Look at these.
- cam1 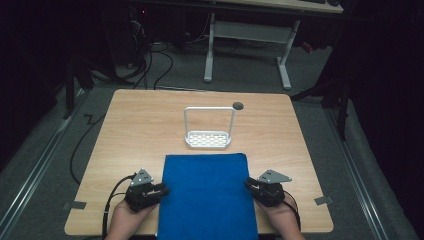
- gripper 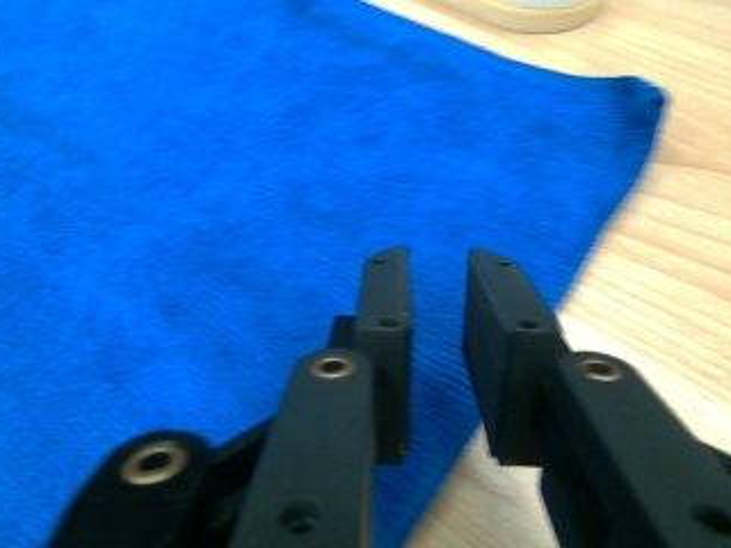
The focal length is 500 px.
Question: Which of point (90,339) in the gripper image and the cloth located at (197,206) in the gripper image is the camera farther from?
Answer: the cloth located at (197,206) in the gripper image

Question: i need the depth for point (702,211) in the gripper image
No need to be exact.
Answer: about 152 mm

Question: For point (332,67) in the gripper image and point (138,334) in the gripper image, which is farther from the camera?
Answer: point (332,67) in the gripper image

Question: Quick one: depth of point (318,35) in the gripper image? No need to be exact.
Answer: about 207 mm

